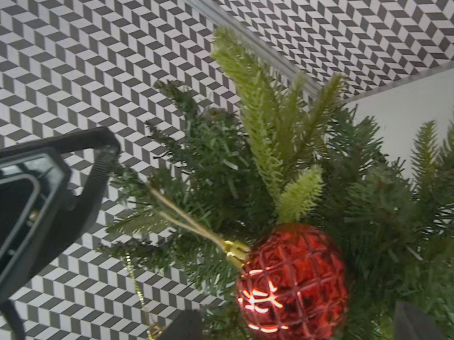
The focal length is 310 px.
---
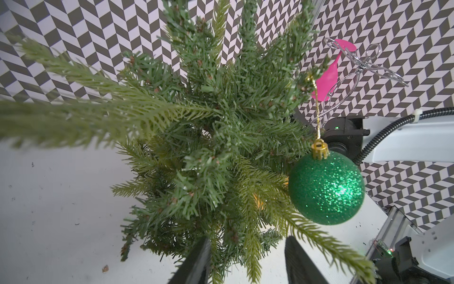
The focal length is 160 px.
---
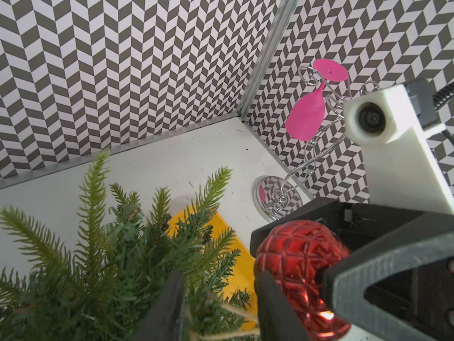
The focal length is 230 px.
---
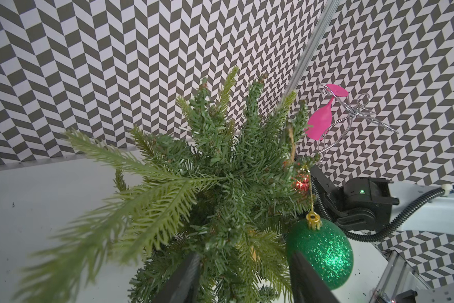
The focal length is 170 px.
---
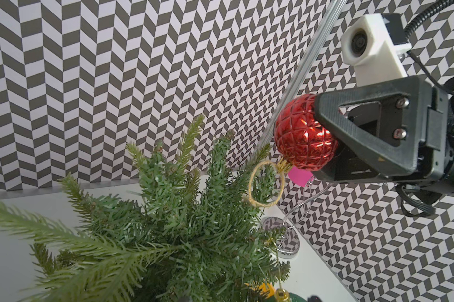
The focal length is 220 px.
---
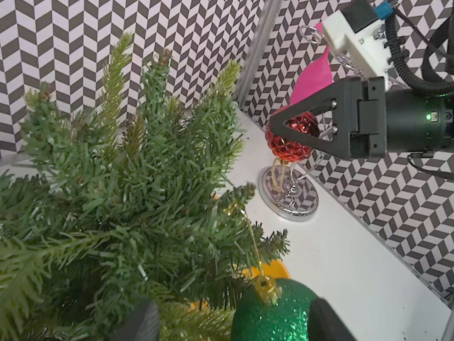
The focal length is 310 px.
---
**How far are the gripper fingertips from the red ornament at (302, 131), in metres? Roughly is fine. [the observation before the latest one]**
0.11 meters.

